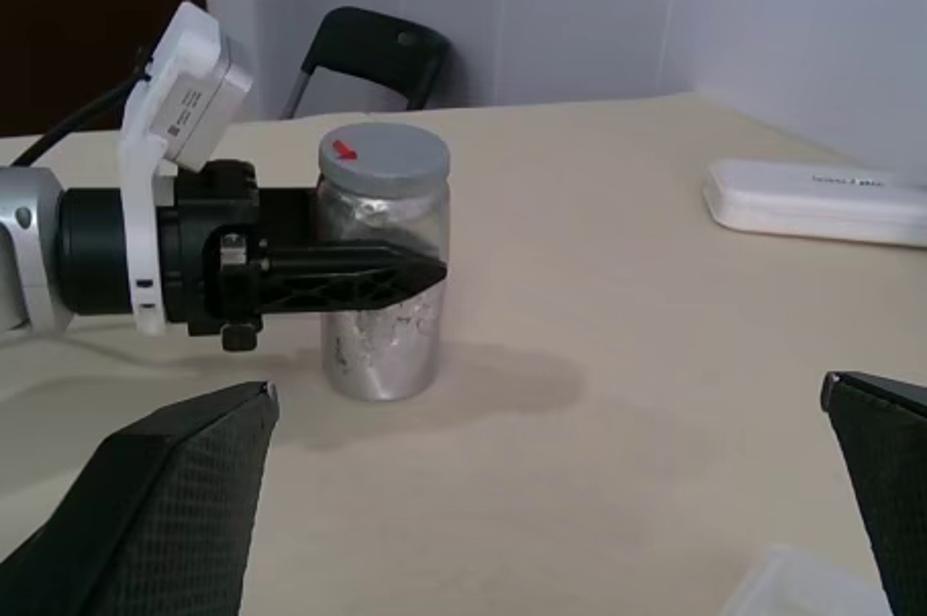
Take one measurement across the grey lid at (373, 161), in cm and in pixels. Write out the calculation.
Physical size ≈ 4.8 cm
Edges: (319, 161), (448, 161)
Size in the image = 448 − 319 = 129 px
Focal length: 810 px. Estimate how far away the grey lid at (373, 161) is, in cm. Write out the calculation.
Distance = focal length × physical size / size in the image = 810 × 4.8 / 129 = 30.1 cm
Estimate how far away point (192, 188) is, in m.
0.276
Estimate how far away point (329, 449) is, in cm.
31.8
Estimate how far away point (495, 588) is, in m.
0.261
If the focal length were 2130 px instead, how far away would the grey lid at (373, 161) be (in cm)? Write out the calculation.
Distance = focal length × physical size / size in the image = 2130 × 4.8 / 129 = 79.3 cm
